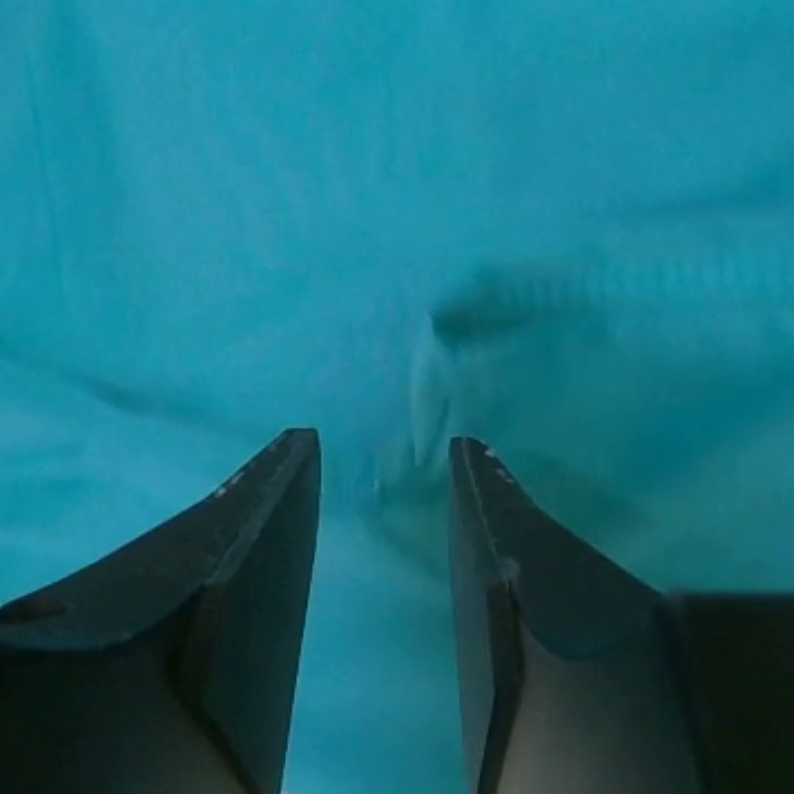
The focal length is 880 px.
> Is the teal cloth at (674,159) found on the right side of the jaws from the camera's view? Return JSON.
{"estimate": true}
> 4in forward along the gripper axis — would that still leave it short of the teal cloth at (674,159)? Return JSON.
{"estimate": false}
